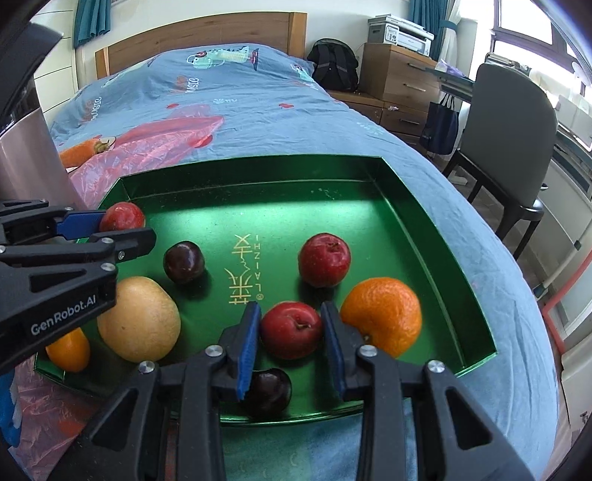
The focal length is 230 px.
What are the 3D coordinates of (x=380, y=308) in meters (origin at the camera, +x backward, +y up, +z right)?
(-0.100, -0.031, 0.040)

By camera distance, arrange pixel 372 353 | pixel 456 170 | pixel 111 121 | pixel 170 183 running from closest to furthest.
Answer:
pixel 372 353, pixel 170 183, pixel 111 121, pixel 456 170

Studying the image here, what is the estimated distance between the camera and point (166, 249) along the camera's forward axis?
0.546 feet

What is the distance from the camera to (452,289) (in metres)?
0.132

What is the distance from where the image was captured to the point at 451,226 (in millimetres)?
193

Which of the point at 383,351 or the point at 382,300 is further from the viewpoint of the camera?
the point at 382,300

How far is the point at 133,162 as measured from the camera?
225 millimetres

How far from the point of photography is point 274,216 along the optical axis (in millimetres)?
198

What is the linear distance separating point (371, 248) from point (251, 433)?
0.501 feet

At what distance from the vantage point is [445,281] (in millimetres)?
140

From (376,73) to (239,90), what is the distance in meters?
1.038

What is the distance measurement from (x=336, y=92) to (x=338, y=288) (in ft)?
4.737

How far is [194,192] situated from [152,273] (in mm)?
103

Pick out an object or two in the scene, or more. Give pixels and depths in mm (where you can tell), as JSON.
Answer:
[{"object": "small orange", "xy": [68, 348]}, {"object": "green tray", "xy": [259, 191], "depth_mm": 223}, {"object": "chair", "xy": [509, 135]}, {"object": "large red apple", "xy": [122, 215], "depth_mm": 114}, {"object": "pink plastic bag", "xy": [166, 135], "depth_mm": 320}, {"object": "smaller red apple", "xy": [290, 329], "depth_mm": 100}]

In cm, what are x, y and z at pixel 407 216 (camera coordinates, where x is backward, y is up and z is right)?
(-18.9, 2.2, 10.0)

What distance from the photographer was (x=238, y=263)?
16.1 cm

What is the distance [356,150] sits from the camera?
0.309 meters

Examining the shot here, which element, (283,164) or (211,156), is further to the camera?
(211,156)
